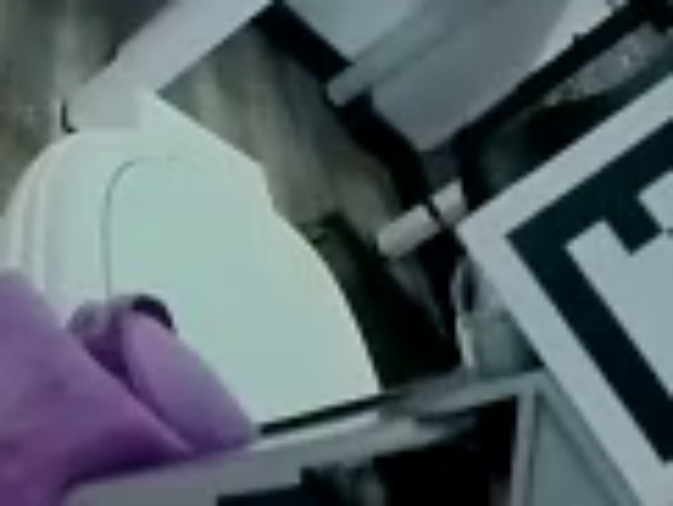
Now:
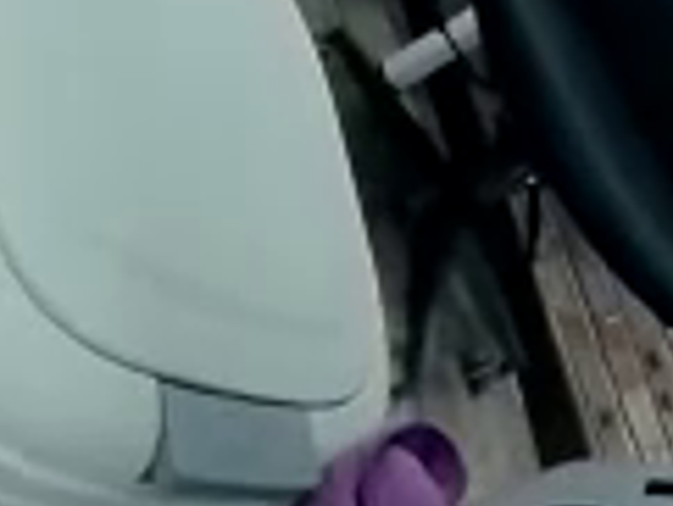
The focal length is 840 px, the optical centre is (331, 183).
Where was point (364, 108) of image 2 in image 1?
[360, 280]
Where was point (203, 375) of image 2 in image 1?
out of view
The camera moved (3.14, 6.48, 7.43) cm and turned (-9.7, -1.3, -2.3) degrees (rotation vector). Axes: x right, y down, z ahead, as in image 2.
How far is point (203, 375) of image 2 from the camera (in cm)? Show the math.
Match in image 1: out of view, so can't triangulate
Depth ≈ 22.9 cm
